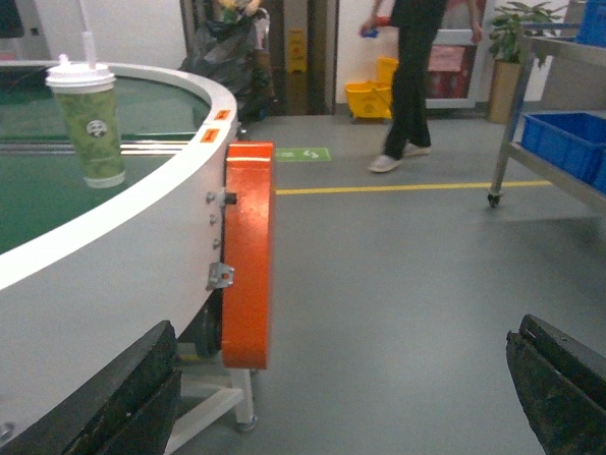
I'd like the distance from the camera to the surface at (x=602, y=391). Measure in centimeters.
7.5 centimeters
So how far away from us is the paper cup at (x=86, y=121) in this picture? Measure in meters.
0.603 meters
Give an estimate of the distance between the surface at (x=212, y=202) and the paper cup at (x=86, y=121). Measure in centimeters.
22.5 centimeters
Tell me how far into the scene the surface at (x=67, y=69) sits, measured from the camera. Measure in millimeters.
588 millimeters
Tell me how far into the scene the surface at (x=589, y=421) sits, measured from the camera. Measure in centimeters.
7.3 centimeters
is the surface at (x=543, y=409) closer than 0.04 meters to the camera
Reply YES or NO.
NO
